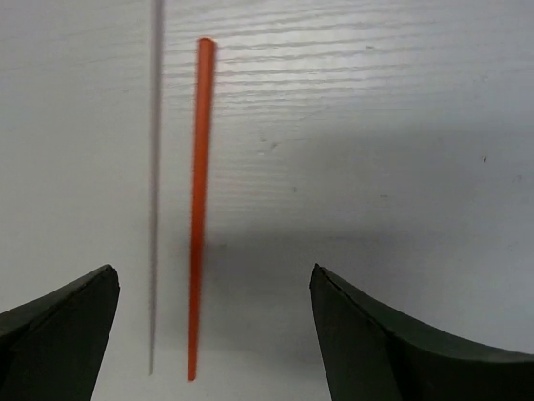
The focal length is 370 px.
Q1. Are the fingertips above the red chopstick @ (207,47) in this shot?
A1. no

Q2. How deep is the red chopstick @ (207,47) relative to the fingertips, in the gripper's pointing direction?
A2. 9.1 cm

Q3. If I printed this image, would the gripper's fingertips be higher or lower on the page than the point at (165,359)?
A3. higher

